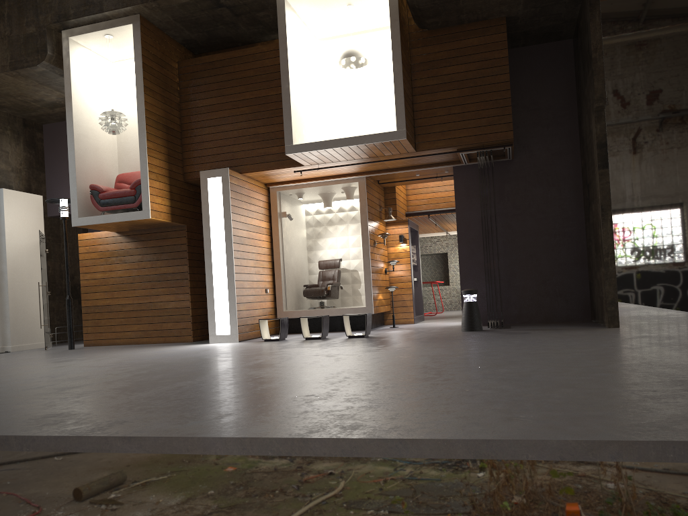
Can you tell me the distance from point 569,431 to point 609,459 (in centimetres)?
24

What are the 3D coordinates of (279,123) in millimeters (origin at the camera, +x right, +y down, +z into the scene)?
(-1172, -2972, 10754)

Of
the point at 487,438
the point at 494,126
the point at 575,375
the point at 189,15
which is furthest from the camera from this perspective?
the point at 189,15

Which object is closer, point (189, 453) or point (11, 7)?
point (189, 453)

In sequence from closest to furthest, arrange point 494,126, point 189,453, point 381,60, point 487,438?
point 487,438 < point 189,453 < point 494,126 < point 381,60

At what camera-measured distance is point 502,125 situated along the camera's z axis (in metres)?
9.68

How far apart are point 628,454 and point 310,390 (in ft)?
7.99

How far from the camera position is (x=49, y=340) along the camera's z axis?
39.6 ft

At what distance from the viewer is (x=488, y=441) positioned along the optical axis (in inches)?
106

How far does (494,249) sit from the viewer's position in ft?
34.4

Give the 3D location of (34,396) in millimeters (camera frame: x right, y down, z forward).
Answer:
(-2608, 919, 5015)

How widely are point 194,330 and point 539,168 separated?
23.3 ft

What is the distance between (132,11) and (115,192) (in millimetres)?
3068

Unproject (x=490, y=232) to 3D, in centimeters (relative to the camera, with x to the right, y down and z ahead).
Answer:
(264, -100, 1074)

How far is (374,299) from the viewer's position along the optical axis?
1174 cm

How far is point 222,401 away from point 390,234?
8.27 m

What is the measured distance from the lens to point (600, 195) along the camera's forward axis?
8.72 meters

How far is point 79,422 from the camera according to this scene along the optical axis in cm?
370

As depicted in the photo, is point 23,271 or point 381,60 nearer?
point 381,60

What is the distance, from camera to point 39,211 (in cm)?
1252

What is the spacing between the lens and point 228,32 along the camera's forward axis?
11.1 metres

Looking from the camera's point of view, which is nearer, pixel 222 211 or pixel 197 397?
pixel 197 397

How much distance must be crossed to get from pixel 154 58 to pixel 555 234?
785 centimetres
